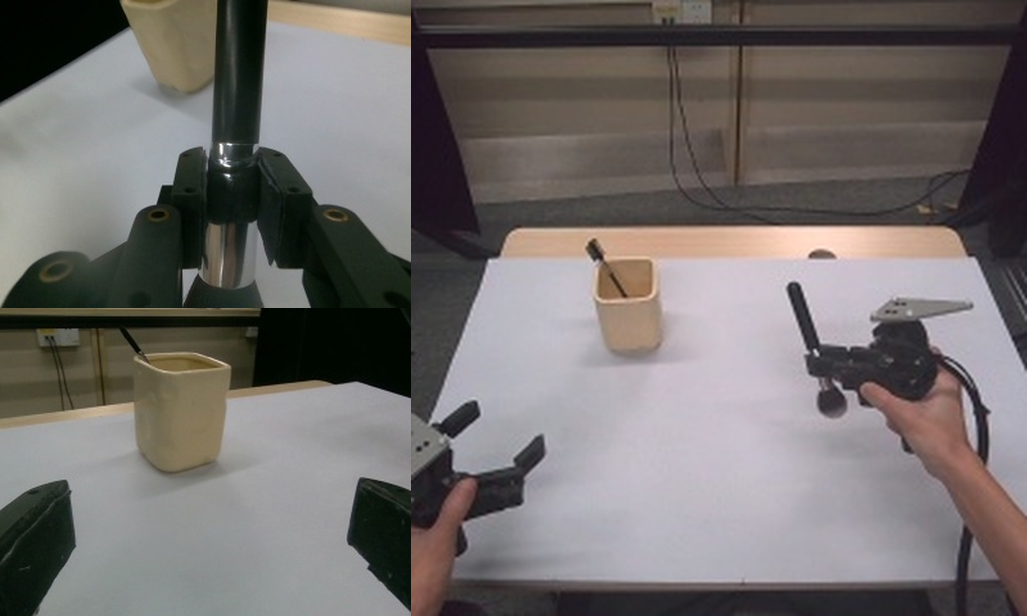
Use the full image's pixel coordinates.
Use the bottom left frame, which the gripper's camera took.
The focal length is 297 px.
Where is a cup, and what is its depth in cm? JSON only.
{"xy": [182, 410], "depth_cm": 27.8}
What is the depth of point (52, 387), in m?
1.347
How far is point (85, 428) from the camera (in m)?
0.407
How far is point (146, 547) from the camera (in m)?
0.231
